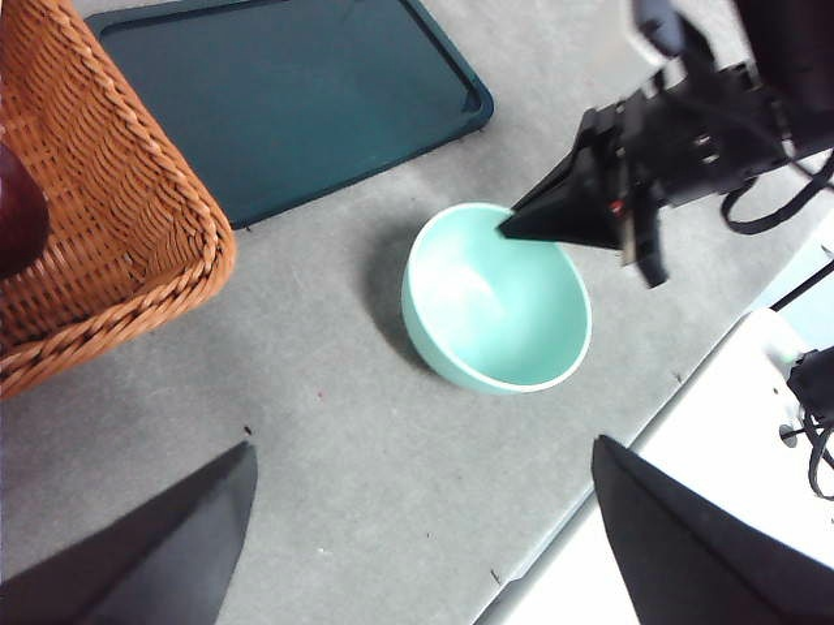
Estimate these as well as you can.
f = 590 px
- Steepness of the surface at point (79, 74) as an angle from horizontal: 65 deg
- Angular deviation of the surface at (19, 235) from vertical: 11 deg
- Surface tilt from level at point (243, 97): 1 deg
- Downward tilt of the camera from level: 56 deg
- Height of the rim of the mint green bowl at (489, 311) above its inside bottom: 2.2 in
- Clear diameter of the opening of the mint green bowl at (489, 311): 4.4 in
